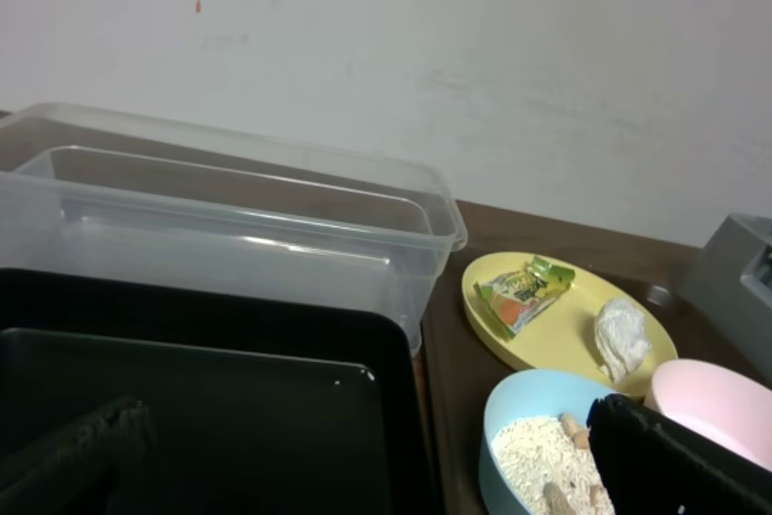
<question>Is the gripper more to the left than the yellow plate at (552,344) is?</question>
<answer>yes</answer>
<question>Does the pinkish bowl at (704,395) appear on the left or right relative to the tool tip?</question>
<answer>Right!</answer>
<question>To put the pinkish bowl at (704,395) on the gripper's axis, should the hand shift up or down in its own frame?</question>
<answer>In the end effector's frame, the vertical direction toward the pinkish bowl at (704,395) is down.</answer>
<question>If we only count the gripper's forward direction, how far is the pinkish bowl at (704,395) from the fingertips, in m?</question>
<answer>About 0.179 meters along the axis.</answer>
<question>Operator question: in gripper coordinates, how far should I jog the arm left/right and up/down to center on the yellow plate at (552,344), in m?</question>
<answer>Move the gripper 0.153 meters to the right and 0.163 meters down.</answer>
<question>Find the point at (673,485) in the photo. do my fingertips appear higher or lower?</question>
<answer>The fingertips are higher in the photo.</answer>
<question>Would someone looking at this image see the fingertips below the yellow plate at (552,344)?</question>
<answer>Yes.</answer>
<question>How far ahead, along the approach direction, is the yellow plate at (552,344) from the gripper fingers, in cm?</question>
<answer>24.6 centimeters more.</answer>
